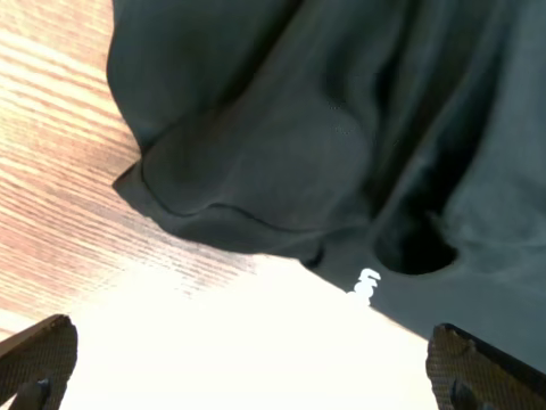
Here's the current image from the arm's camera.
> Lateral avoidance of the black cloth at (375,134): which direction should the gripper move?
left
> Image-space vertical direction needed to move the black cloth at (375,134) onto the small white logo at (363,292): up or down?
down
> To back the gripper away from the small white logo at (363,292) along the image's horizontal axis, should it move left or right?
left
